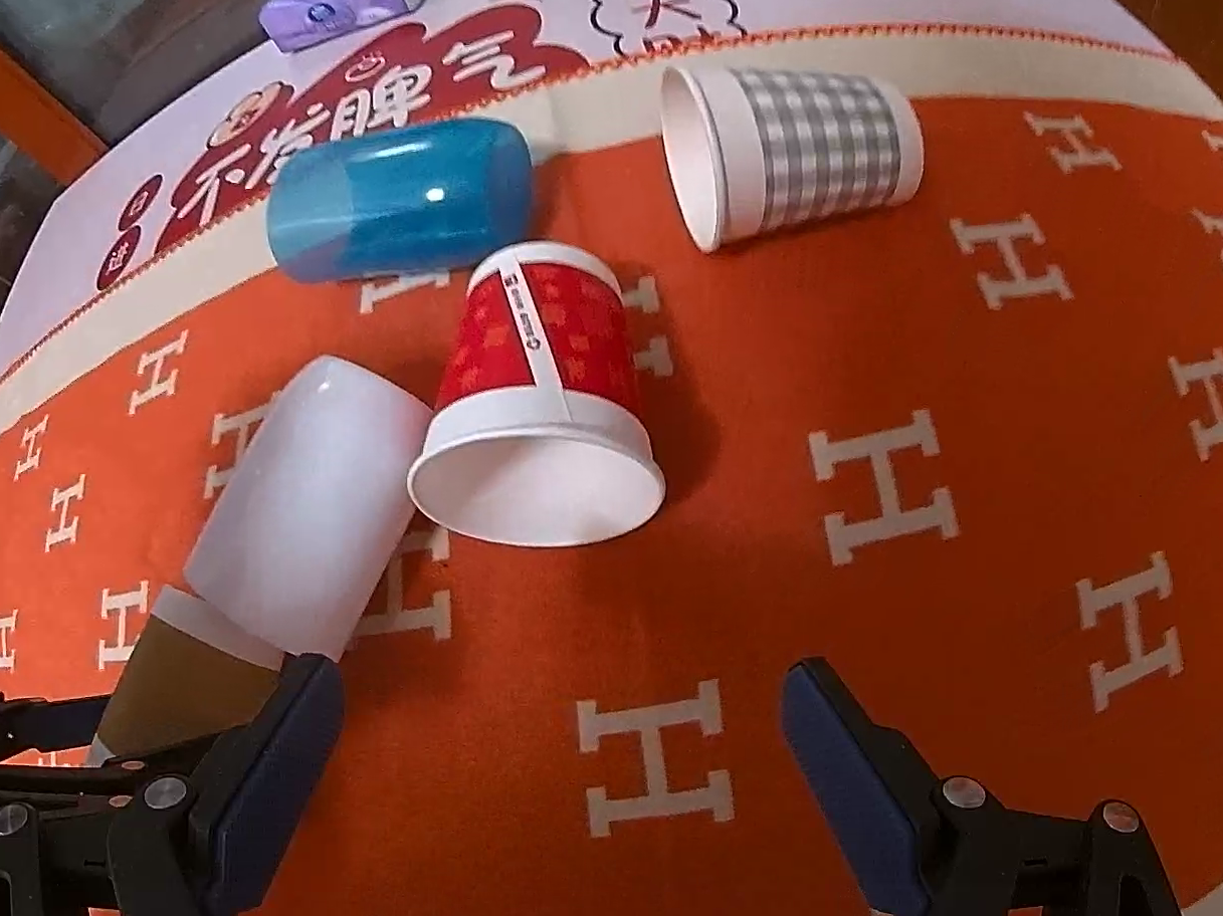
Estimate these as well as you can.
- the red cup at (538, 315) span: 0.098 meters
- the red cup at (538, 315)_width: 0.059 meters
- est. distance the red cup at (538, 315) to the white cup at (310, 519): 0.095 meters
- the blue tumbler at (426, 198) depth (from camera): 0.217 meters
